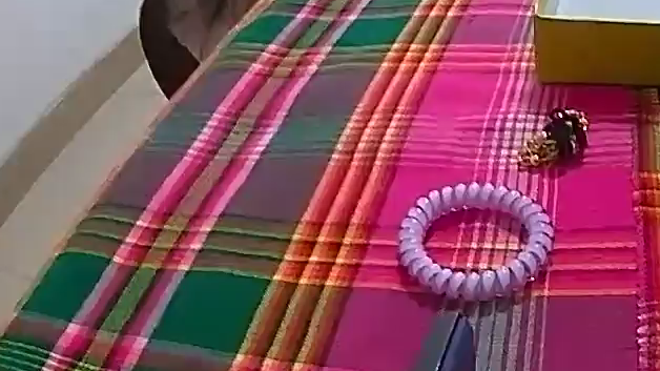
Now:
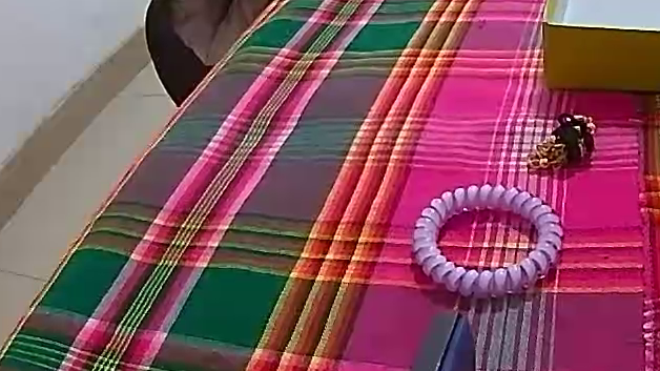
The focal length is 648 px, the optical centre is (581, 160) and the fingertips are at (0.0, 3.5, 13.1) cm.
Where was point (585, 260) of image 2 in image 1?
[577, 261]
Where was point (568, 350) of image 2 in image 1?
[558, 356]
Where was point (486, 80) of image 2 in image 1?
[476, 74]
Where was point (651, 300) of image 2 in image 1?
[645, 303]
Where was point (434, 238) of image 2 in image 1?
[421, 239]
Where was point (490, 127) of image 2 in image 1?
[480, 123]
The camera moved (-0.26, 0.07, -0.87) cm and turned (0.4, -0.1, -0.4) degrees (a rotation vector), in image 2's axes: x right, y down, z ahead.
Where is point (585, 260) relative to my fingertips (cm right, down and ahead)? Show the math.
Match in image 1: (577, 261)
Lens distortion: small
Without the rotation = (577, 261) rotated by (-0.4, 0.1, 0.4) degrees = (577, 266)
Shift in x = 577 − 585 = -8 px, too small to triangulate
Depth by eye ≈ 22.4 cm
Right of the camera = (x − centre x) × depth / focal length = (585 − 581) × 22.4 / 648 = 0.1 cm
Down from the camera = (y − centre y) × depth / focal length = (260 − 160) × 22.4 / 648 = 3.5 cm
From the fingertips = (right, down, depth) − fingertips = (0.1, 3.5, 22.4) − (0.0, 3.5, 13.1) = (0.1, 0.0, 9.3) cm
Between the fingers? no
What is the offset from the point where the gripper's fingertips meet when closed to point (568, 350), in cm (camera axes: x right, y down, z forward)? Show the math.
Match in image 1: (558, 356)
Lens distortion: small
Without the rotation = (558, 356) rotated by (-0.4, 0.1, 0.4) degrees = (558, 361)
Shift in y = 361 − 350 = 11 px
Pixels from centre = 361 − 160 = 201 px
Depth = (focal length × move down − pixels from centre × move ahead) / shift = (648 × 0.07 − 201 × (-0.87)) / 11 = (45.36 − (-174.87)) / 11 = 220.23 / 11 = 20.0 cm
Right of the camera = (x − centre x) × depth / focal length = (568 − 581) × 20.0 / 648 = -0.4 cm
Down from the camera = (y − centre y) × depth / focal length = (350 − 160) × 20.0 / 648 = 5.9 cm
From the fingertips = (right, down, depth) − fingertips = (-0.4, 5.9, 20.0) − (0.0, 3.5, 13.1) = (-0.4, 2.4, 6.9) cm
Between the fingers? no
